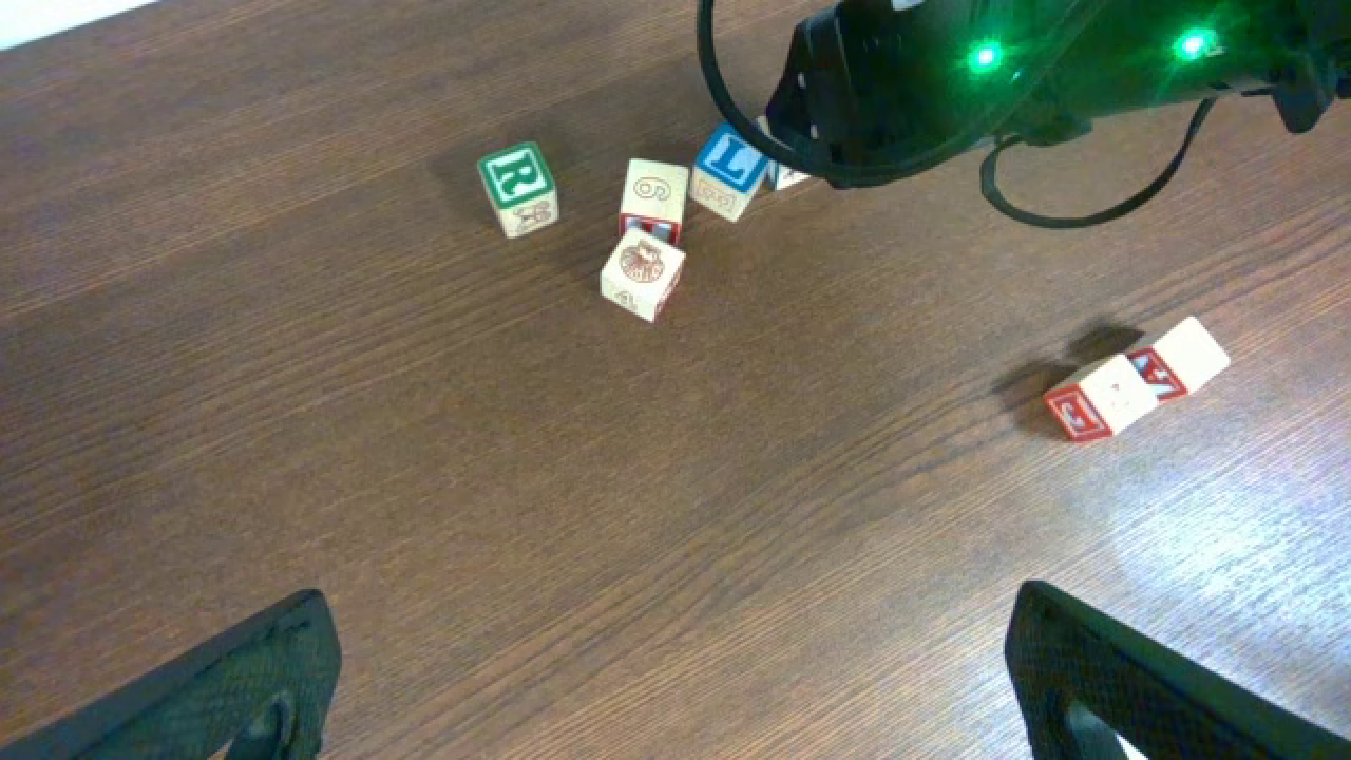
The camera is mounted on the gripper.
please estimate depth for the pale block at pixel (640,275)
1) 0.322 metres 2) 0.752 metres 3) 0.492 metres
1
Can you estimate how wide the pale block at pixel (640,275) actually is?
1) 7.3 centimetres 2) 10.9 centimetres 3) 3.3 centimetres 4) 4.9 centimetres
3
